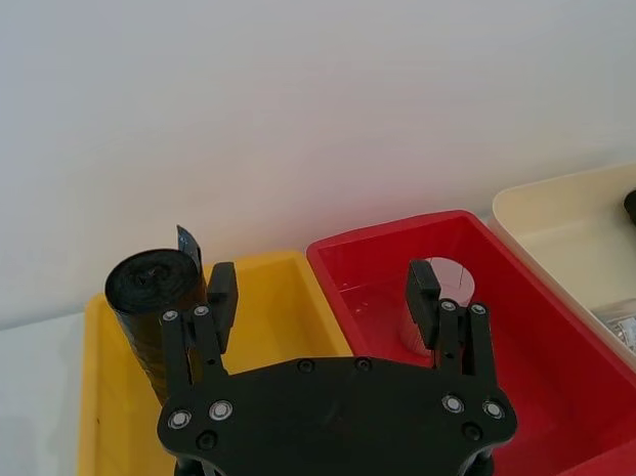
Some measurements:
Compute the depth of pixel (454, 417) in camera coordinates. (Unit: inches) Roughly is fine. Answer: 4
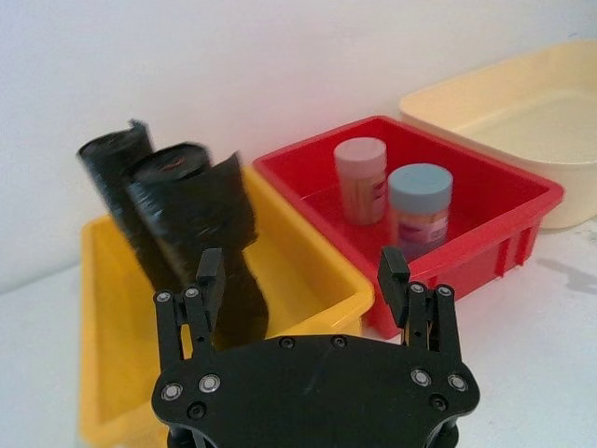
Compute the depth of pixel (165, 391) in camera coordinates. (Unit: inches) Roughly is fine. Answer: 4
